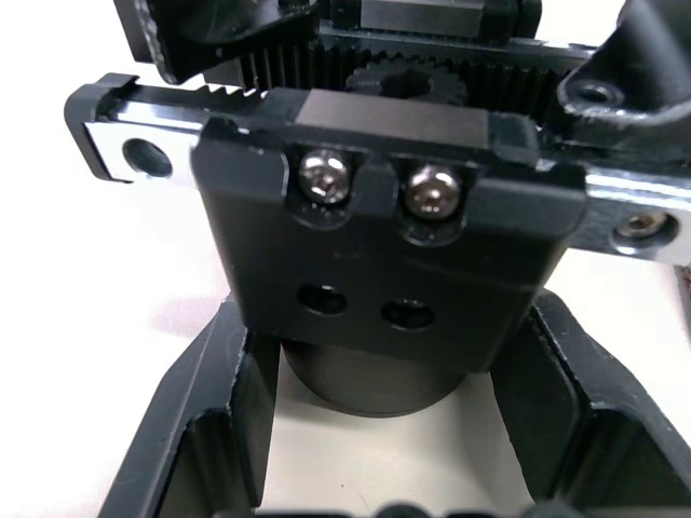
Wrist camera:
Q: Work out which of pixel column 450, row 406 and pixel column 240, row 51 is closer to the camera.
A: Pixel column 240, row 51
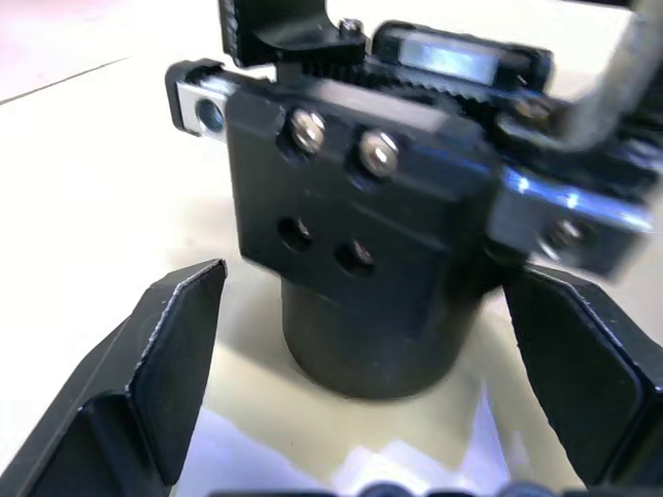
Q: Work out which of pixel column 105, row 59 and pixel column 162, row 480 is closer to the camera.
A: Pixel column 162, row 480
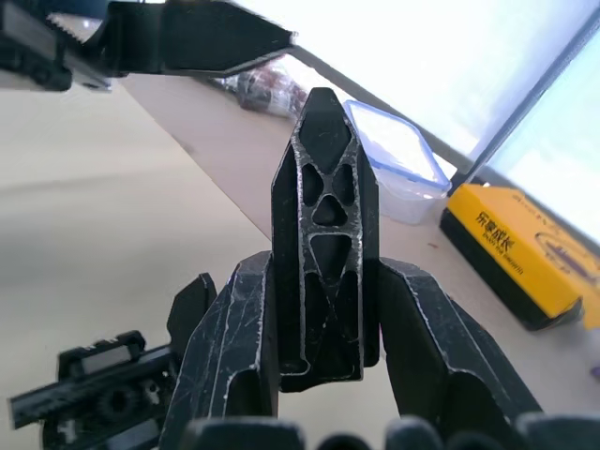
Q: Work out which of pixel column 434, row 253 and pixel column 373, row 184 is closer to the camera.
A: Pixel column 373, row 184
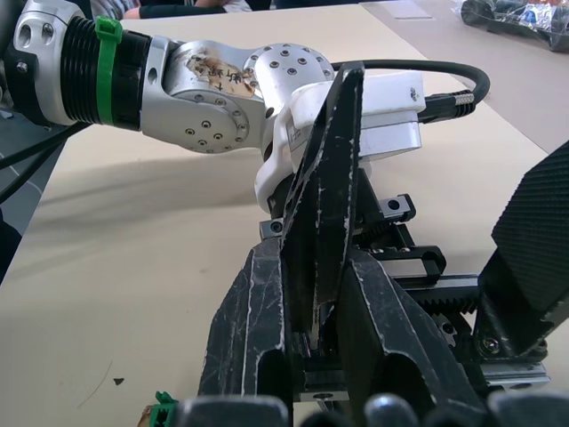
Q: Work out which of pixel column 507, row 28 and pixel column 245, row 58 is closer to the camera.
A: Pixel column 245, row 58
